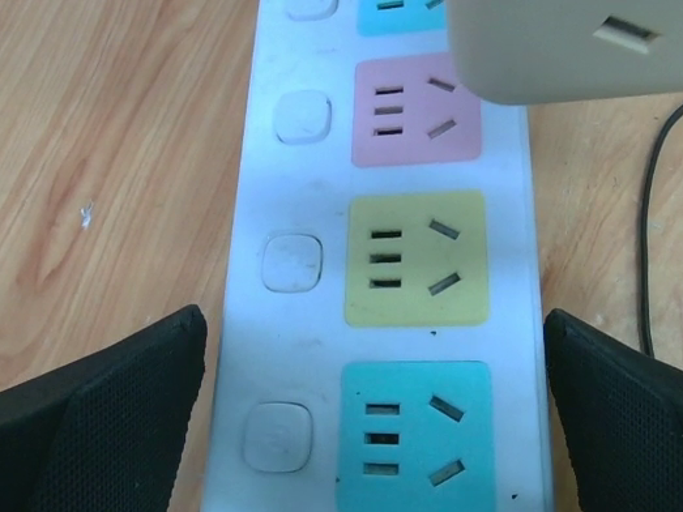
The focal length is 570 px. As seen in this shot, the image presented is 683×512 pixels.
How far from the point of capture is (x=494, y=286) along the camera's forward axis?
0.13 metres

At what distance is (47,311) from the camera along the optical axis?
192mm

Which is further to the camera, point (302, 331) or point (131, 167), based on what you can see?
point (131, 167)

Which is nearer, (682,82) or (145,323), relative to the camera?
(682,82)

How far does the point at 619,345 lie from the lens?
11.0 cm

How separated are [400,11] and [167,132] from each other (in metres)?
0.10

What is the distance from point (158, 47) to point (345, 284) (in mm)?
140

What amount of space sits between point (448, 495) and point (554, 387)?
40mm

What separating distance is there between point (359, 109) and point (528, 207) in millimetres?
52

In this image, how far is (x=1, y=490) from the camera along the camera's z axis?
0.07 m

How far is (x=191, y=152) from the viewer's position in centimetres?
20.0

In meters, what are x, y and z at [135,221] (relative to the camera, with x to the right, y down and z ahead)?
(-0.070, -0.012, 0.196)

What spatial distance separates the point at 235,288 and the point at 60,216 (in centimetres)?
9.7

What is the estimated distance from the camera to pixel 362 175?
0.14 meters

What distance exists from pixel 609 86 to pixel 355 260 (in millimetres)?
77

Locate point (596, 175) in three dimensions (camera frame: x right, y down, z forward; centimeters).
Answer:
(7.5, -2.4, 16.2)

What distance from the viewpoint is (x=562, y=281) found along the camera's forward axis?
0.15 meters

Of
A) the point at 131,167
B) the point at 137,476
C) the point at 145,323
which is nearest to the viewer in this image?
the point at 137,476

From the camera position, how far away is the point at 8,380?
0.19 m

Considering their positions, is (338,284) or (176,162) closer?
(338,284)

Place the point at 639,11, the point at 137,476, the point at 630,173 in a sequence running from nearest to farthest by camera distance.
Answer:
the point at 639,11, the point at 137,476, the point at 630,173

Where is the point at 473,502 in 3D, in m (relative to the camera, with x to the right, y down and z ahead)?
(0.027, 0.050, 0.115)

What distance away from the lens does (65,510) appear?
0.09 m
